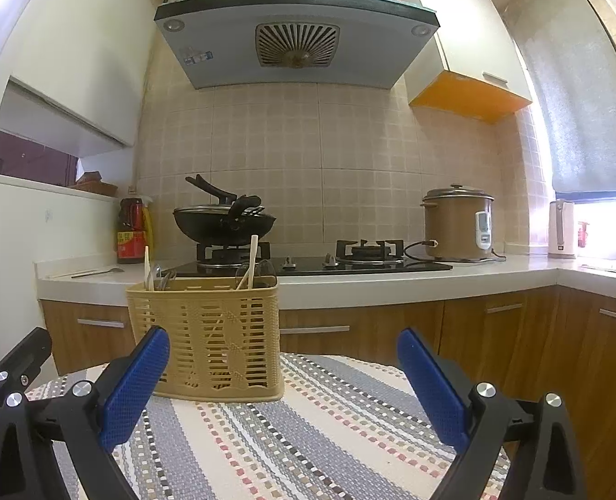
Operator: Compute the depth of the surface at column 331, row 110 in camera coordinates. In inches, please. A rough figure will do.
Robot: around 43 inches
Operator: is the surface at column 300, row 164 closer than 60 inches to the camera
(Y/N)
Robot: Y
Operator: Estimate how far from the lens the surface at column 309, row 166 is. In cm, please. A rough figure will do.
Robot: around 110 centimetres
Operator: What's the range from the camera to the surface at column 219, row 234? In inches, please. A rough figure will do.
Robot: around 28 inches
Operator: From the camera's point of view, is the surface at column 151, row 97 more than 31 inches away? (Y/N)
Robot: Y
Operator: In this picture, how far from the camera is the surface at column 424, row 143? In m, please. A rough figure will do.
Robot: around 1.14 metres
